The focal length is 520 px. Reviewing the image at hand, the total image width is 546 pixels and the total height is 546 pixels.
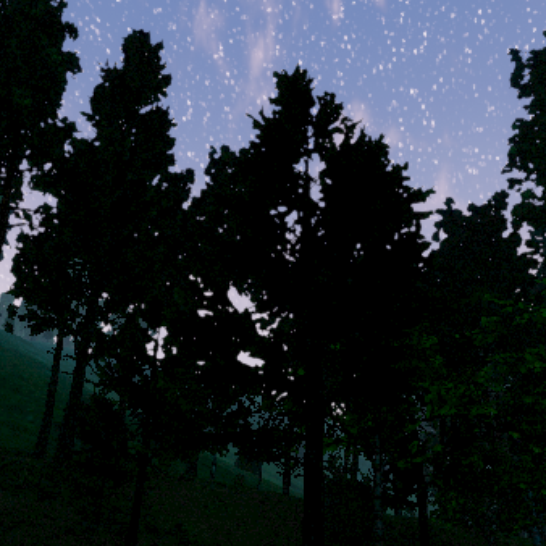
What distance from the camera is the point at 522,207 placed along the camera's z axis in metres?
52.6

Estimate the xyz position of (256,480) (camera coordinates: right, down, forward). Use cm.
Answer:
(-250, 2817, 6893)

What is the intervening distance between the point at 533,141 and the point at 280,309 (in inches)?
2443

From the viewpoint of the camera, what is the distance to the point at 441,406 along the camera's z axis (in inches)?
498

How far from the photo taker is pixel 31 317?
1400 inches

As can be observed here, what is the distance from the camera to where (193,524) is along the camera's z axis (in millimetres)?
22002

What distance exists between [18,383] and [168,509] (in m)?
43.8

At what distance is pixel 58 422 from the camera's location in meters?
49.0

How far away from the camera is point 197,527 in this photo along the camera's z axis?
21825 millimetres

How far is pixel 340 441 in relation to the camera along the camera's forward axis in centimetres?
1451

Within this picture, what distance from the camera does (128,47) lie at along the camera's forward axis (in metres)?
41.0

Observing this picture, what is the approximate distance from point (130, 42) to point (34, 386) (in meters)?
42.1

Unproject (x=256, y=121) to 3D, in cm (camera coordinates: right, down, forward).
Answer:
(-34, -271, 943)

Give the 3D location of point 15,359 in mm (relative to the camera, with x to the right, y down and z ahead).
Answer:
(-36571, 12274, 70863)

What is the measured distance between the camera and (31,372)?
67.0m
